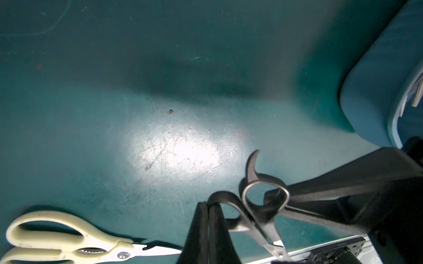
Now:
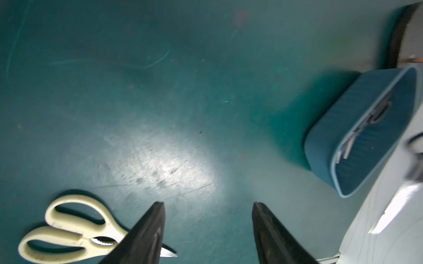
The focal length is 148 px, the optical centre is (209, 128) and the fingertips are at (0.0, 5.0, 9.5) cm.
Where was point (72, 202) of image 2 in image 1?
[31, 220]
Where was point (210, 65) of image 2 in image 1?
out of view
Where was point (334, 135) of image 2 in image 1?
[396, 74]
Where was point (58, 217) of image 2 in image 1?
[24, 237]
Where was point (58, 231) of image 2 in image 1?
[32, 249]
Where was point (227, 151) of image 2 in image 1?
[219, 128]
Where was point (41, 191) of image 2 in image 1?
out of view
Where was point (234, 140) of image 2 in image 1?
[226, 112]
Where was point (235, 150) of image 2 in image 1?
[231, 125]
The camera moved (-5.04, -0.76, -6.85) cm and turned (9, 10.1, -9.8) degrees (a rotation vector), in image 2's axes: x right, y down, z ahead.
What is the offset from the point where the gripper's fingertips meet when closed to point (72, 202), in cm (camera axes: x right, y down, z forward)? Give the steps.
Same point in image 1: (31, 220)
Lens distortion: small
With the camera's turn undone = (31, 220) rotated by (-9, -10.1, 9.8) degrees = (-110, 243)
Parallax in x = -110 - 72 = -182 px
Pixels from centre = -110 - 209 = -319 px
Depth = (focal length × move right - pixels from centre × move ahead) / parallax = (148 × (-5.04) - (-319) × (-6.85)) / (-182) = (-745.92 - 2185.15) / (-182) = -2931.07 / (-182) = 16.1 cm
Right of the camera ≈ -14.9 cm
Down from the camera ≈ 7.6 cm
Offset = (right, down, depth) - fingertips = (-14.9, 7.6, 16.1) - (0.0, 5.0, 9.5) = (-14.9, 2.6, 6.6) cm
Between the fingers? no
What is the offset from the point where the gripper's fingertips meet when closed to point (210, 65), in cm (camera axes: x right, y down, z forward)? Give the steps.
Same point in image 1: out of view, so can't triangulate
Depth by eye ≈ 18.7 cm
Right of the camera ≈ 0.2 cm
Down from the camera ≈ -7.4 cm
Offset = (right, down, depth) - fingertips = (0.2, -7.4, 18.7) - (0.0, 5.0, 9.5) = (0.2, -12.4, 9.2) cm
Between the fingers? no
